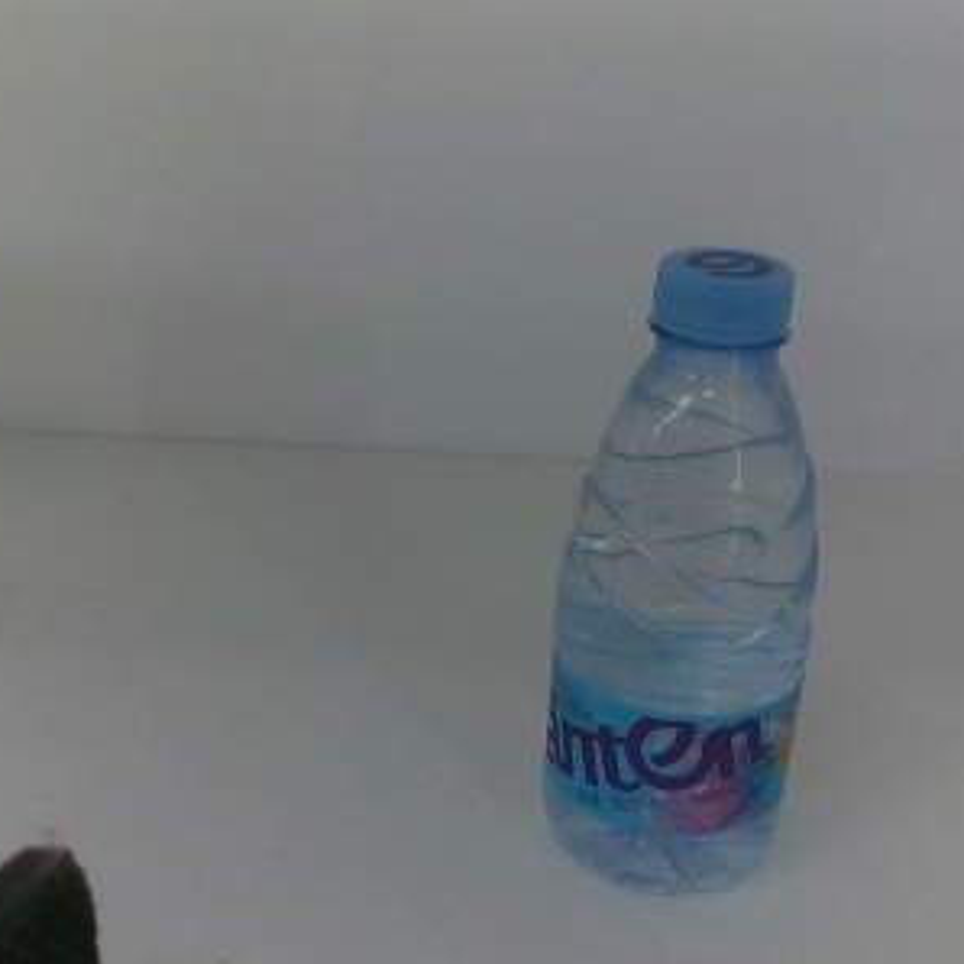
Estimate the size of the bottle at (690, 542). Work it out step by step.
Physical size: about 16.8 cm
Edge pixels: (656, 892), (720, 251)
Size in pixels = sqrt((720 - 656)^2 + (892 - 251)^2) = 644 px
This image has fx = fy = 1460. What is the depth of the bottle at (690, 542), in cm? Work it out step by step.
Depth = focal length * physical size / size in pixels = 1460 * 16.8 / 644 = 38.1 cm
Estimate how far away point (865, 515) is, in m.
0.619
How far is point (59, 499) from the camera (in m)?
0.592
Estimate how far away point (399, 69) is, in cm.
56.8
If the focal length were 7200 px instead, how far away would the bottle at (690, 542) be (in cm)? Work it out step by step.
Depth = focal length * physical size / size in pixels = 7200 * 16.8 / 644 = 187.8 cm
